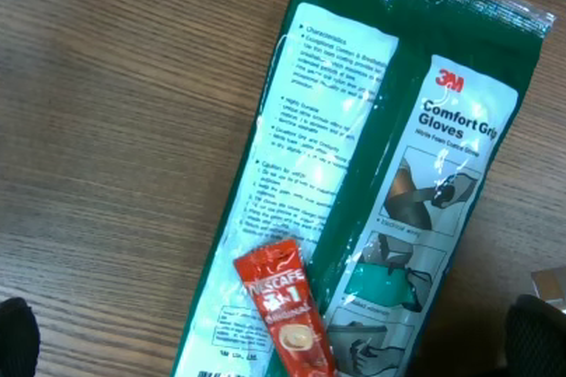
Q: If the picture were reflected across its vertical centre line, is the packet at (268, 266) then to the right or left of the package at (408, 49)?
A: right
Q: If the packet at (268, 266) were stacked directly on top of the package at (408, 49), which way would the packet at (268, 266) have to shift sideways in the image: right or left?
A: right
